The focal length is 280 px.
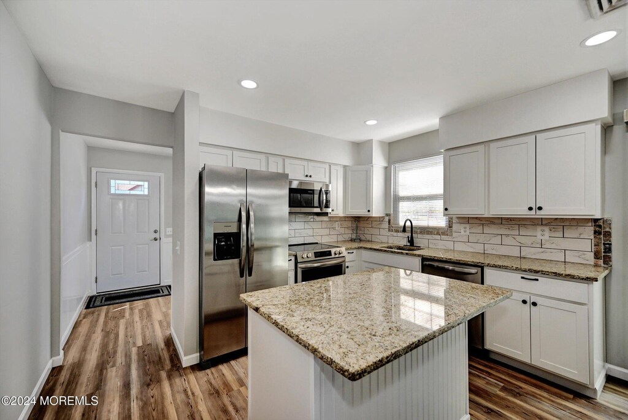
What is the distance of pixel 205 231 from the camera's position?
2482mm

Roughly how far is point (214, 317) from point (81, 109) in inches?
89.8

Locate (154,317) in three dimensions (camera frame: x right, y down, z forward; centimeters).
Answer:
(-213, 143, 367)

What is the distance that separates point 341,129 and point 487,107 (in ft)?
5.37

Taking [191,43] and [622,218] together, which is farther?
[622,218]

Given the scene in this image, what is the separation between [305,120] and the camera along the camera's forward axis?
130 inches

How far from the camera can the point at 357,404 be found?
111 cm

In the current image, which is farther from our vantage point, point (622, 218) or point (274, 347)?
point (622, 218)

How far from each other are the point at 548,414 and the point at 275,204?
106 inches

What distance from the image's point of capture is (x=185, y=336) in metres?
2.53

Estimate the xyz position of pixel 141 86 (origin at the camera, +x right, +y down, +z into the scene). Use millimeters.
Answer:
(-1510, -1085, 2414)

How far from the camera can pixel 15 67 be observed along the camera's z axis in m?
1.68

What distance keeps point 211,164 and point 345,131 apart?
1.81m

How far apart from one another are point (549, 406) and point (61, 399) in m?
3.62

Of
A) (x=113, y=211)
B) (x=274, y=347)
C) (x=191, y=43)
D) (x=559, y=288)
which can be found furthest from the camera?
(x=113, y=211)

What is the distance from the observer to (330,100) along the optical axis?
272cm

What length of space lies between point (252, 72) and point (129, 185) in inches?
154

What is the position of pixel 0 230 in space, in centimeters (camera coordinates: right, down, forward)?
(-171, 11, 150)

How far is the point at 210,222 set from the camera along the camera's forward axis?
8.23 feet

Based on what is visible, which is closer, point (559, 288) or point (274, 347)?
point (274, 347)

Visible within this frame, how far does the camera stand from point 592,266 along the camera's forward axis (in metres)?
2.32

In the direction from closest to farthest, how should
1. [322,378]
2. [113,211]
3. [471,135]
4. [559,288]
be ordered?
[322,378], [559,288], [471,135], [113,211]

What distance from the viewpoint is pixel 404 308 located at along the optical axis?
1338 millimetres
